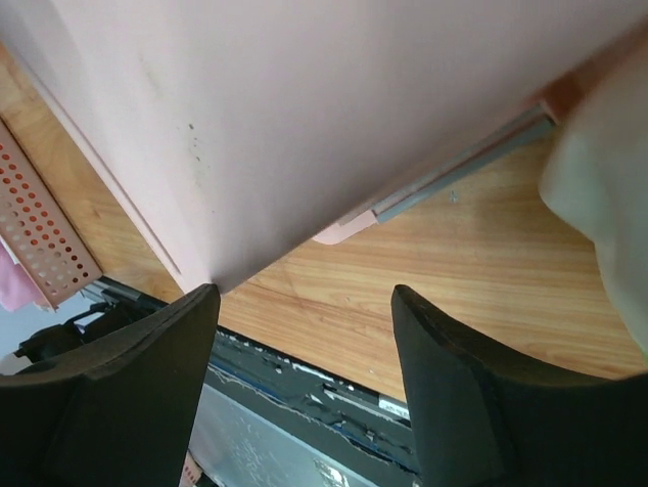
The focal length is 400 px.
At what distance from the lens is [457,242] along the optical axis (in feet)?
0.561

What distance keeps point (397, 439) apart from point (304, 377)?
89 mm

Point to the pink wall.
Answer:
(306, 112)

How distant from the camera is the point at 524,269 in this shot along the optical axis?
0.514ft

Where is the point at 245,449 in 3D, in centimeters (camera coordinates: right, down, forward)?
(-11.3, 29.9, 57.4)

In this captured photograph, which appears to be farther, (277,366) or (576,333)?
(277,366)

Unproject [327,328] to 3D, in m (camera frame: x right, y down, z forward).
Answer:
(0.002, 0.058, 0.273)

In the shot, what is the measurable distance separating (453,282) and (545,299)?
0.039 metres

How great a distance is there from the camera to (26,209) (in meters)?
0.552

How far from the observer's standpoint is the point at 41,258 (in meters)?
0.556

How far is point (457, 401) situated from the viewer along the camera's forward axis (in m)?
0.079

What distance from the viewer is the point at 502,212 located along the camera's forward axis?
15.1 cm

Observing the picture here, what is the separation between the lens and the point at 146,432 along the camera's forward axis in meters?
0.088

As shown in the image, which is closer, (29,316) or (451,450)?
(451,450)

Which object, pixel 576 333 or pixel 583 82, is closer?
pixel 583 82

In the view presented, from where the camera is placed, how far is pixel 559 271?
14.8cm

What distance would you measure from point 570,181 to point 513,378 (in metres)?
0.066

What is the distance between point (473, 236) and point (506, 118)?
53 mm
